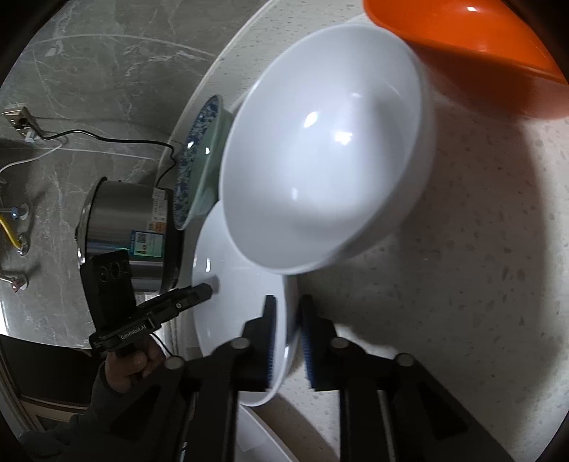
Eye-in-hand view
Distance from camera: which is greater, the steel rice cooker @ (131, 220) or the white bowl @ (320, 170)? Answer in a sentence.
Comparing the steel rice cooker @ (131, 220) with the white bowl @ (320, 170), the object at greater depth is the steel rice cooker.
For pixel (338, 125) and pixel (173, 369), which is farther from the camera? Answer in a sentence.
Of the two, pixel (338, 125) and pixel (173, 369), the farther is pixel (338, 125).
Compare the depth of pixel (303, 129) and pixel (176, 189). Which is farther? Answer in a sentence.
Given pixel (303, 129) and pixel (176, 189), the farther one from the lens is pixel (176, 189).
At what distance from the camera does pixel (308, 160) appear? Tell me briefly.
Along the camera's viewing axis, pixel (308, 160) is 4.6 inches out.
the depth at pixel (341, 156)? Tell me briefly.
Looking through the camera, pixel (341, 156) is about 4.1 inches away.
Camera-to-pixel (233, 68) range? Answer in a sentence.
From the viewpoint of this photo, pixel (233, 68) is 7.6 inches away.
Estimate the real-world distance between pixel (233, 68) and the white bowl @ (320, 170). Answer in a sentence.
The straight-line distance between pixel (233, 68) and the white bowl @ (320, 170) is 8.3 inches.
